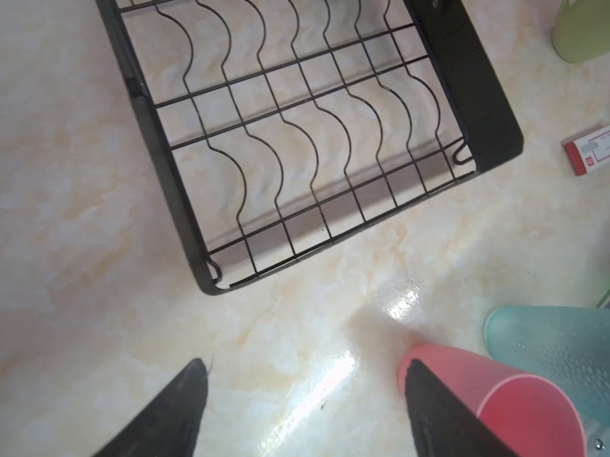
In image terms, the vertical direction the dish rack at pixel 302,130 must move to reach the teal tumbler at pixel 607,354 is down.
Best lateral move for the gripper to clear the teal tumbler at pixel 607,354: left.
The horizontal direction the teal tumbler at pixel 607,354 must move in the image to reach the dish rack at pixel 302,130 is left.
